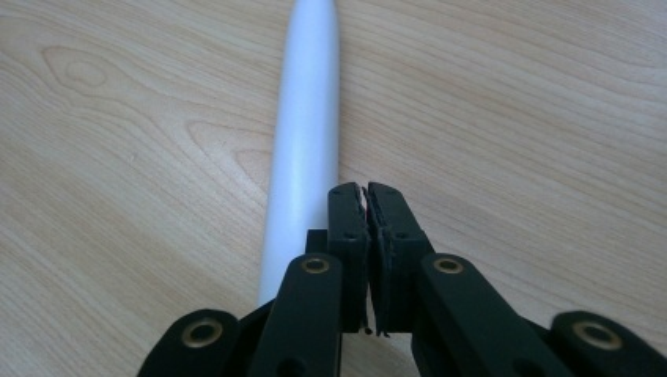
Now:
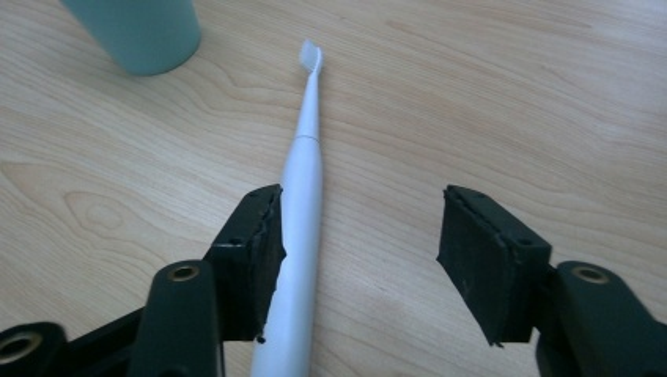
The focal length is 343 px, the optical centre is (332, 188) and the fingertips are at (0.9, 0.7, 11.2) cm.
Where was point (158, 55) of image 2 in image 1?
out of view
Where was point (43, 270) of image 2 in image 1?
[13, 126]
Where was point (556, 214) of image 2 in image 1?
[642, 91]
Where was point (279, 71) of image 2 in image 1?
out of view
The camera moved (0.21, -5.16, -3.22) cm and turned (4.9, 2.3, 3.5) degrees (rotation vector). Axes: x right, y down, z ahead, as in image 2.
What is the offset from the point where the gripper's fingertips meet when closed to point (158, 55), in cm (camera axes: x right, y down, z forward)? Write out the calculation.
Same point in image 1: out of view, so can't triangulate
Estimated depth ≈ 24.0 cm
Right of the camera ≈ -12.3 cm
Down from the camera ≈ -9.4 cm
Offset = (right, down, depth) − fingertips = (-12.3, -9.4, 24.0) − (0.9, 0.7, 11.2) = (-13.2, -10.1, 12.8) cm
If I closed now, would that point be between the fingertips? no
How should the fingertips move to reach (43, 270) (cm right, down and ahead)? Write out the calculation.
Same point in image 1: (13, 126)
Lens distortion: small
Corrected for the turn = (13, 126) rotated by (-4.9, -2.3, -3.5) degrees = (-13, 175)
Parallax in y = 175 − 270 = -95 px
Pixels from centre = 175 − 188 = -13 px
Depth = (focal length × move down − pixels from centre × move ahead) / parallax = (343 × (-5.16) − (-13) × (-3.22)) / (-95) = (-1769.88 − 41.86) / (-95) = -1811.74 / (-95) = 19.1 cm
Right of the camera ≈ -16.3 cm
Down from the camera ≈ 4.7 cm
Offset = (right, down, depth) − fingertips = (-16.3, 4.7, 19.1) − (0.9, 0.7, 11.2) = (-17.2, 4.0, 7.9) cm
If I closed now, would that point be between the fingertips? no
